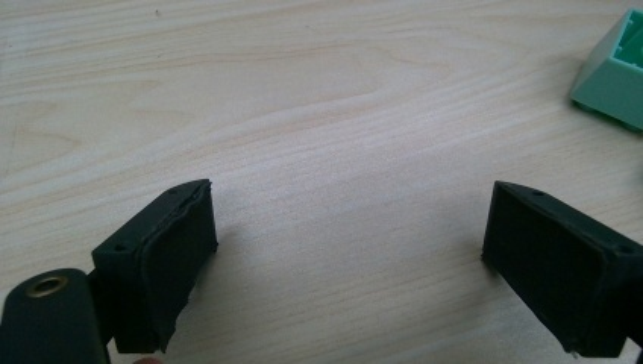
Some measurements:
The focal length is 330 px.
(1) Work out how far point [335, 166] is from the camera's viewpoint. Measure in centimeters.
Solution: ~11.4 cm
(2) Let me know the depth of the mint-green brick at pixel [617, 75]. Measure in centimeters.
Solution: ~10.8 cm
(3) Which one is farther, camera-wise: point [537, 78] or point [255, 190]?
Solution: Point [537, 78]
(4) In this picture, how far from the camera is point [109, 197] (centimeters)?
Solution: ~10.9 cm
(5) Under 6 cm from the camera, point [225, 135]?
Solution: No
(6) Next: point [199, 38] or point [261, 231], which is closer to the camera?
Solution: Point [261, 231]
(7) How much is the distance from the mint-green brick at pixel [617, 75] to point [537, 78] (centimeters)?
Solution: ~2.8 cm
